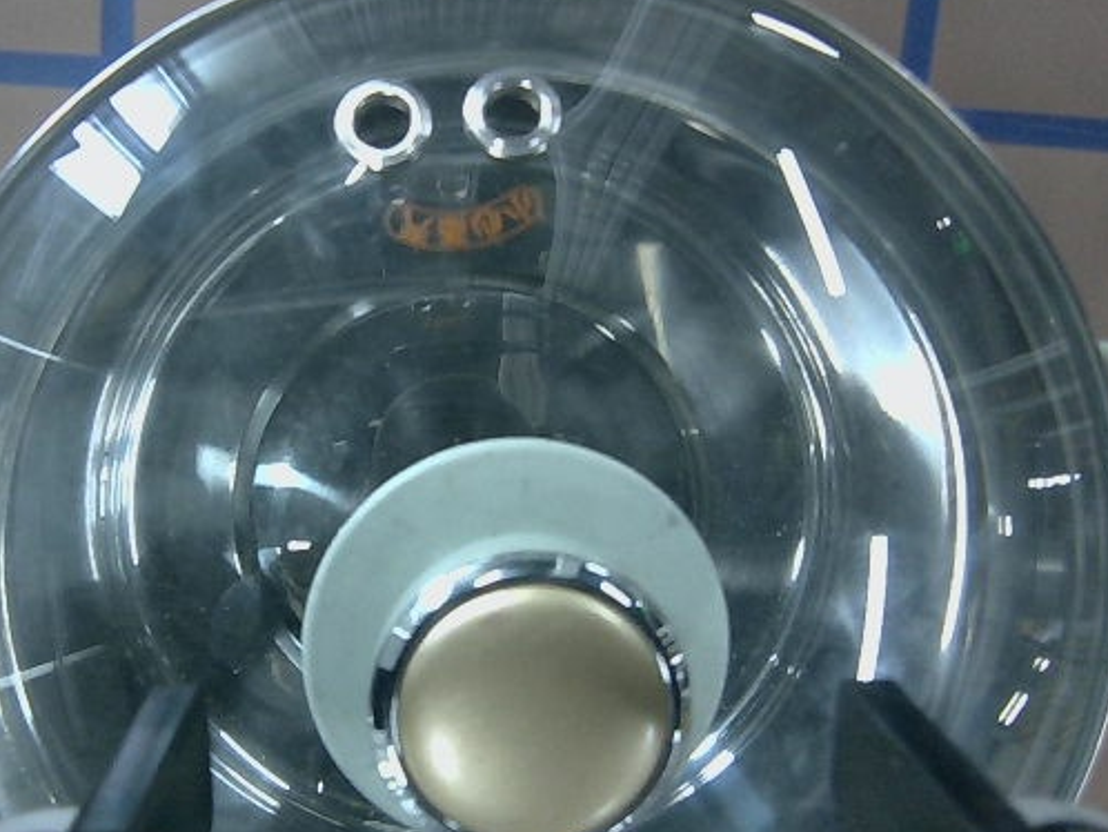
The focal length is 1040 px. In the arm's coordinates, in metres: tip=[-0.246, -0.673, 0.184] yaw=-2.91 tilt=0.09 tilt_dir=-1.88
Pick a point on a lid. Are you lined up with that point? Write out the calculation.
Lid: pixel (866, 303)
Spot straight below the gripper: (518, 713)
Gap right in the picture ≈ 0.076 m
Gap up in the picture ≈ 0.062 m
Picture right, in the arm's axes = (cos(yaw), sin(yaw)) = (cos(-2.91), sin(-2.91)) = (-0.973, -0.230)
Picture up, in the arm's axes = (-sin(yaw), cos(yaw)) = (0.230, -0.973)
Move = gap right × picture right + gap up × picture up = 0.076 × (-0.973, -0.230) + 0.062 × (0.230, -0.973) = (-0.060, -0.078) m
Goal = tip + move = (-0.246, -0.673) + (-0.060, -0.078) = (-0.306, -0.751) m
Distance to move = √((-0.060)² + (-0.078)²) = 0.098 m
Lined up (within 0.02 m)? 0.098 ≥ 0.02, so no
